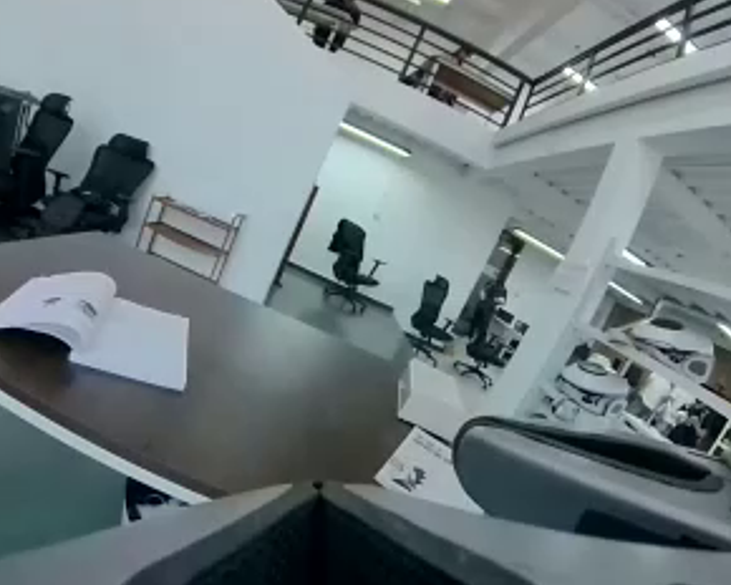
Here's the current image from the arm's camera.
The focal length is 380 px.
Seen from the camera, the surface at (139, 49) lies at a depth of 2.54 meters.
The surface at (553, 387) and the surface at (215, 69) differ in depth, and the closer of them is the surface at (553, 387).
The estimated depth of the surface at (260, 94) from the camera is 2.85 meters.
